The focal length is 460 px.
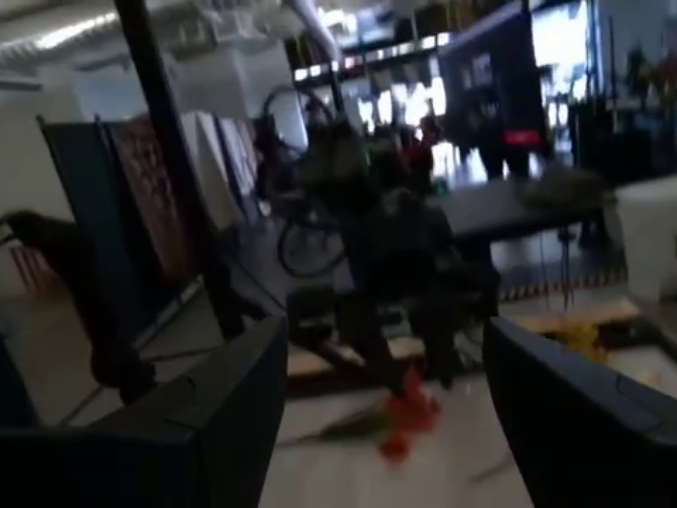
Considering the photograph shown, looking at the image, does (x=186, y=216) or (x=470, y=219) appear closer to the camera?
(x=186, y=216)

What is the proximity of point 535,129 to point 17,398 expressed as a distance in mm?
2991

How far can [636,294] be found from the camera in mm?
2619

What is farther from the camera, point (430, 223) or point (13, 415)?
point (13, 415)

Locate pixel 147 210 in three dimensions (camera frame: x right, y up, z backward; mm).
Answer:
(-1604, 361, -3895)

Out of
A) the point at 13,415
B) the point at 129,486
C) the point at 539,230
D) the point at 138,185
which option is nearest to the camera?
the point at 129,486

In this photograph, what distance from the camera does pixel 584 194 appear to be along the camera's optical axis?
1.178 m

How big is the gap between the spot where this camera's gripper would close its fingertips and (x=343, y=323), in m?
0.297

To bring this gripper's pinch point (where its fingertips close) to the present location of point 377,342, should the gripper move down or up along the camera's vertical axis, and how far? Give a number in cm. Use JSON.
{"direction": "down", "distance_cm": 5.9}

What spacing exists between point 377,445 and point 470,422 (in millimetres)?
148

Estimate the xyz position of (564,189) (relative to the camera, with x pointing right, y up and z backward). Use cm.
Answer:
(60.1, 17.0, -120.9)

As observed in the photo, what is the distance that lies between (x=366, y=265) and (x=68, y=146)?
360.1cm

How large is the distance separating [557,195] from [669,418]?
128.0 centimetres

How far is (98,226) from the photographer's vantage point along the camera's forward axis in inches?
134.60

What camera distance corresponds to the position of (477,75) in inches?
52.95

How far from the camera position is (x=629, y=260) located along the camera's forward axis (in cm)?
259.0

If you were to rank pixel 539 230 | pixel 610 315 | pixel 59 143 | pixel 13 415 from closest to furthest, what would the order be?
pixel 610 315
pixel 539 230
pixel 13 415
pixel 59 143

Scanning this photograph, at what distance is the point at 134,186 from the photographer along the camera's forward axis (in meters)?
3.814

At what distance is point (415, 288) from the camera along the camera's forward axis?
40.5 cm

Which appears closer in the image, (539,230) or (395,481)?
(395,481)

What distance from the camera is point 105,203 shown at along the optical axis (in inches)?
138.93

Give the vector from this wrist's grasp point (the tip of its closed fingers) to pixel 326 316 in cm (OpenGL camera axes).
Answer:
(-2.3, -3.6, -29.8)

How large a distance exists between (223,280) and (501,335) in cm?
74.6

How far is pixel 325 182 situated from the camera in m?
0.387

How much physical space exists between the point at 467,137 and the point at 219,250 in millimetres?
1046

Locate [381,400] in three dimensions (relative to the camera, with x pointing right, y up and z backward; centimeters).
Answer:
(7.5, -25.5, -80.3)

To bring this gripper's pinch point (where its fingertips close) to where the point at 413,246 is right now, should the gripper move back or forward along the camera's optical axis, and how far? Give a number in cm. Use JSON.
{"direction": "forward", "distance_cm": 27.7}
